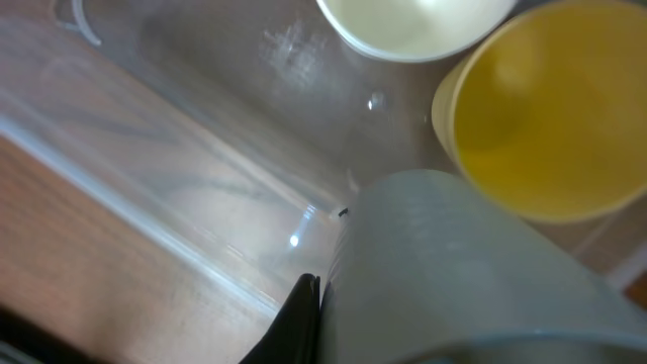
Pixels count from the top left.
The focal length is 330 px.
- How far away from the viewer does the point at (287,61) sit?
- approx. 0.204 meters
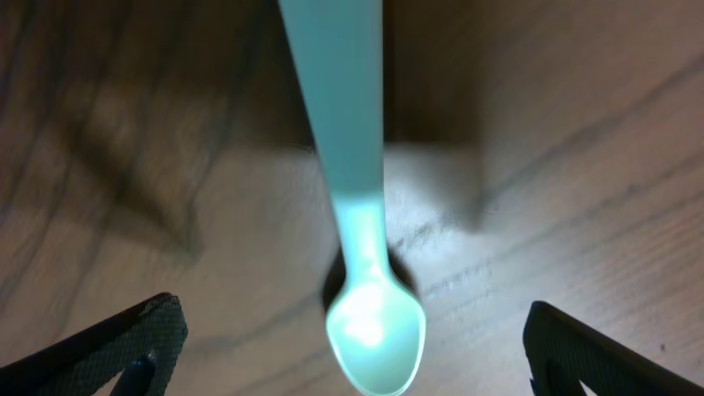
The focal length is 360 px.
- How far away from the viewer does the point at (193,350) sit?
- approx. 0.129 meters
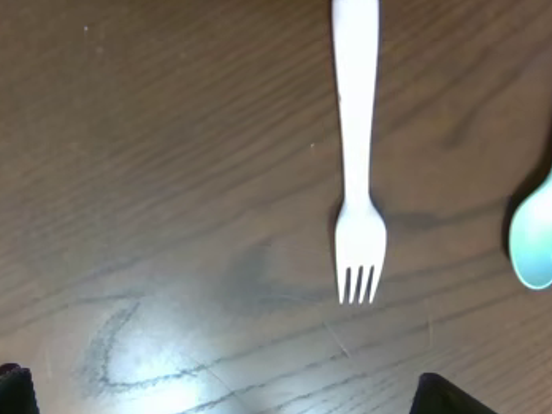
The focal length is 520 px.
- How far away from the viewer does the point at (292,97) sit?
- approx. 0.256 meters
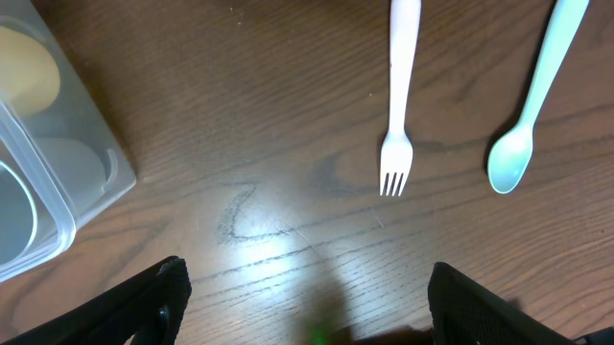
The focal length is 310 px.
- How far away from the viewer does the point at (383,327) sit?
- approx. 0.301 meters
